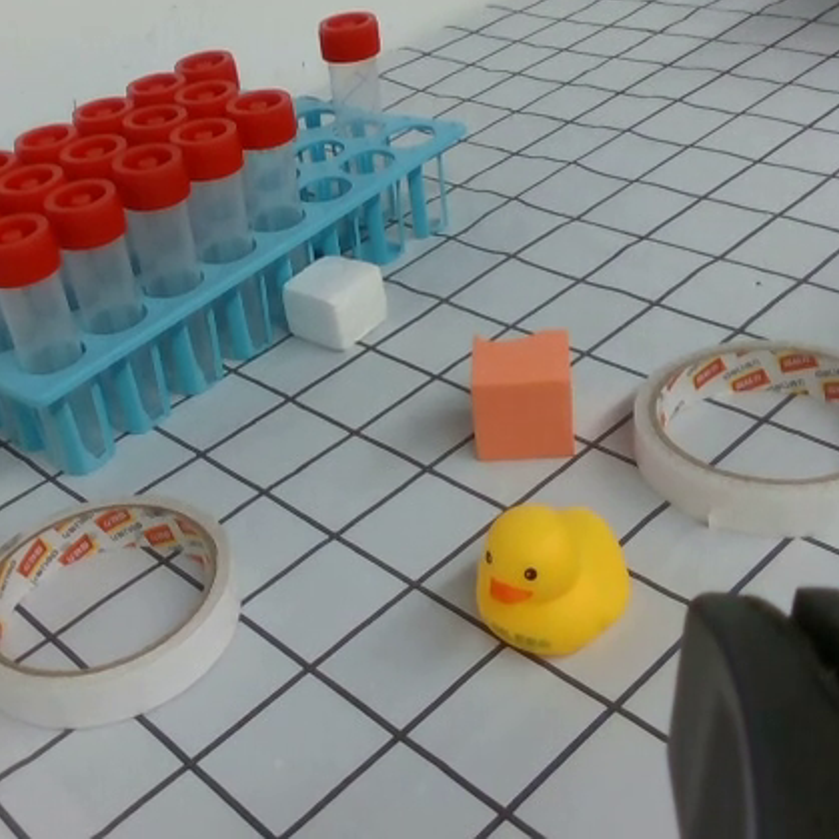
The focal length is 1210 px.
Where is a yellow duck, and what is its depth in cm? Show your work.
Position in the image: (549, 579)
Edge pixels: (475, 581), (629, 581)
Size in the image = 629 − 475 = 154 px
Physical size ≈ 5.1 cm
Depth = focal length × physical size / size in the image = 1210 × 5.1 / 154 = 40.1 cm
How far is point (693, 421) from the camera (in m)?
0.487
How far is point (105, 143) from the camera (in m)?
0.517
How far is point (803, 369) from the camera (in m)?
0.493
